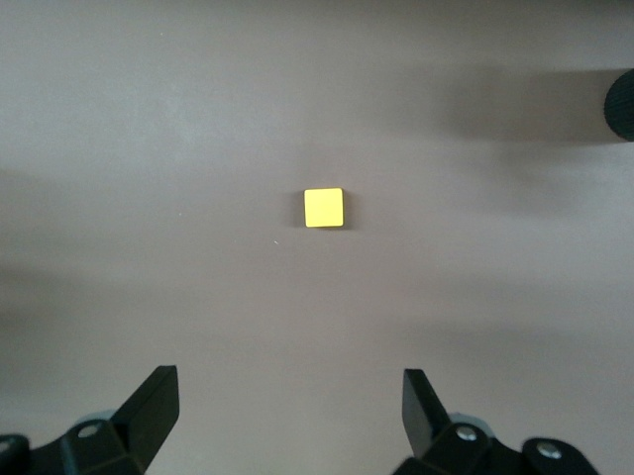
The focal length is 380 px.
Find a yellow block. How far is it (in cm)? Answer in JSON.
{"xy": [322, 203], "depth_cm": 50.5}
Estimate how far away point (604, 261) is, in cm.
54.1
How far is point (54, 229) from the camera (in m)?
0.59
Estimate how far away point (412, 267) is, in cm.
56.1
